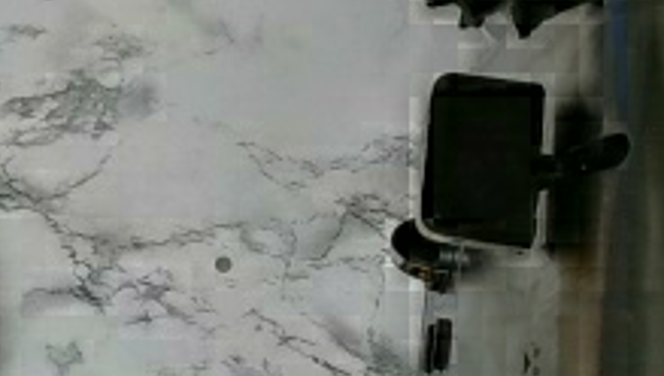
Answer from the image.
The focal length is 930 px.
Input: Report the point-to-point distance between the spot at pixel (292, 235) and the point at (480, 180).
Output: 161mm
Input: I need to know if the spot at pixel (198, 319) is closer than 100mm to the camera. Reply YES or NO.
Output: NO
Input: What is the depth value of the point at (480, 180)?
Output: 205mm
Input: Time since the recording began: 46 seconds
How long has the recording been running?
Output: The recording has been running for 46 seconds.
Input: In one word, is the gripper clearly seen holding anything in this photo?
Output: No
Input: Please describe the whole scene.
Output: A pale surface with grey, marble-like veins fills most of the view, with one small round grey spot on it. On the right is a dark rectangular object with rounded corners and an arm sticking out of its side, with a curved ring-like part just below it. More dark shapes show at the top edge and near the bottom, and the picture is blurry.
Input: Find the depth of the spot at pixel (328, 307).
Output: 351mm
